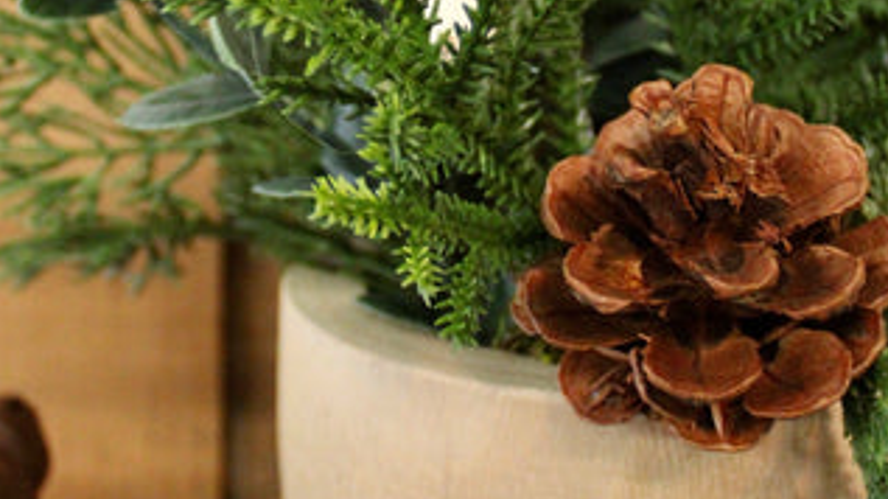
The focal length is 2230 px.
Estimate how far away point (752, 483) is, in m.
0.356
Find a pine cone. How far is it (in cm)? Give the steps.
Position in the image: (712, 264)
Endpoints: (544, 340), (866, 189)
Apparent size = sqrt((866 - 544)^2 + (340 - 189)^2) = 356 px
Actual size ≈ 5.5 cm
Distance = focal length * actual size / apparent size = 2230 * 5.5 / 356 = 34.5 cm
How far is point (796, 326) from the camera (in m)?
0.346
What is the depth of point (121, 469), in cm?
53.9
